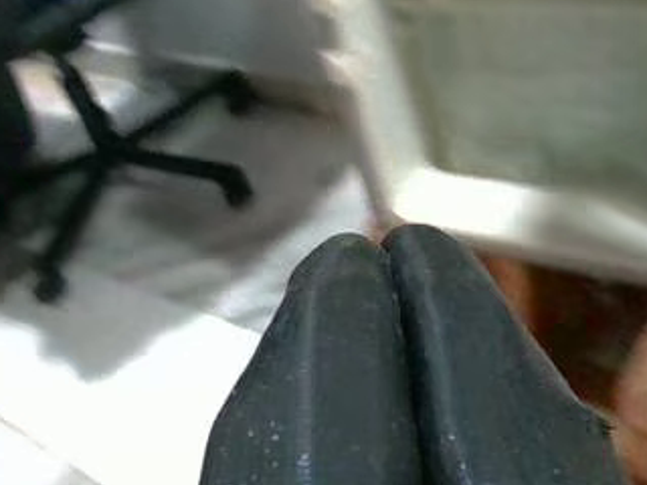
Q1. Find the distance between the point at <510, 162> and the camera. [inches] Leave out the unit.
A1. 35.4

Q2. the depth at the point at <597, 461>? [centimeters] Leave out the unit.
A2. 6.4

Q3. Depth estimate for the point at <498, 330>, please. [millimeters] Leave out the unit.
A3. 73

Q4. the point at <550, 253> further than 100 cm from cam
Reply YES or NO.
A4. NO.

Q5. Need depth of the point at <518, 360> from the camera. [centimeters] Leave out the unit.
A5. 7.0

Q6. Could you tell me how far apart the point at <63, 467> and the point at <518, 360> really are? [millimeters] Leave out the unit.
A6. 1110

